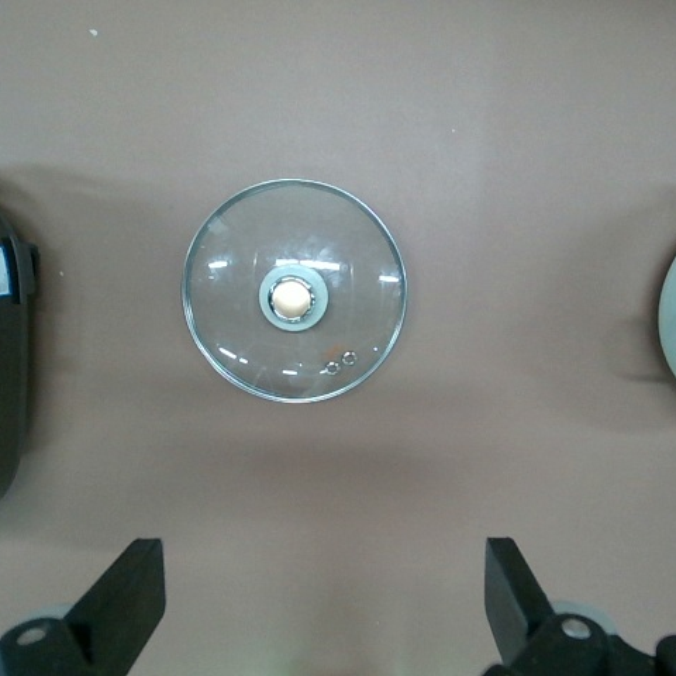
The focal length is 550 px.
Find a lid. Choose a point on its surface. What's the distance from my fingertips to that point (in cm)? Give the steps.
Where the fingertips would meet: at (326, 550), depth ~ 16.4 cm
Lid: at (237, 302), depth ~ 59.0 cm
Ahead = object depth - fingertip depth = 59.0 - 16.4 = 42.6 cm
Right of the fingertips ~ -12.3 cm
Down from the fingertips ~ -10.8 cm
Straight-line distance = sqrt(ahead**2 + right**2 + down**2) = sqrt(42.6**2 + (-12.3)**2 + (-10.8)**2) = 45.6 cm
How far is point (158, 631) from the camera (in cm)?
64.6
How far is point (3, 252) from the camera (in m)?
0.494
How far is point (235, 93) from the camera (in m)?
0.557
